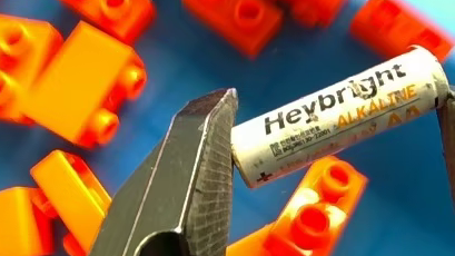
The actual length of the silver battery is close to 0.049m.
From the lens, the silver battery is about 0.093m away.
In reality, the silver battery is 0.013m wide.
